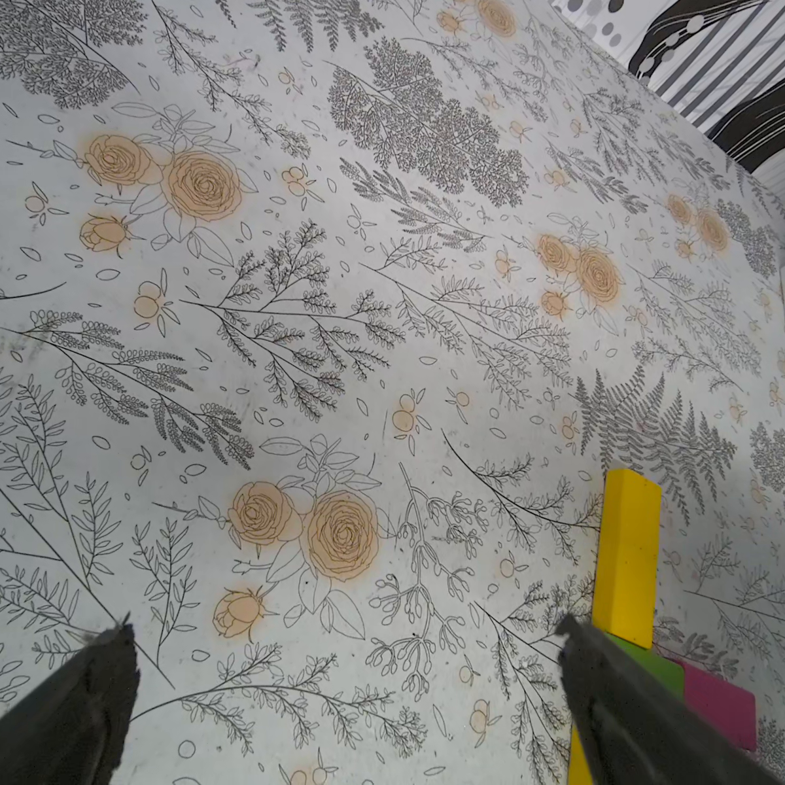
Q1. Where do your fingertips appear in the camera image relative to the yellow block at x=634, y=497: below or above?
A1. Below

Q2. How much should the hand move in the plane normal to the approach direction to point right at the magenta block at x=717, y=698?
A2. Right by 0.22 m and down by 0.17 m

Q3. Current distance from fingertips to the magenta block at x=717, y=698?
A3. Roughly 0.29 m

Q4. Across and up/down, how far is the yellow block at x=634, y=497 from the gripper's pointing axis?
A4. Right by 0.18 m and down by 0.08 m

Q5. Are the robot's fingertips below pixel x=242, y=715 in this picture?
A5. No

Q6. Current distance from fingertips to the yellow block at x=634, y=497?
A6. Roughly 0.25 m

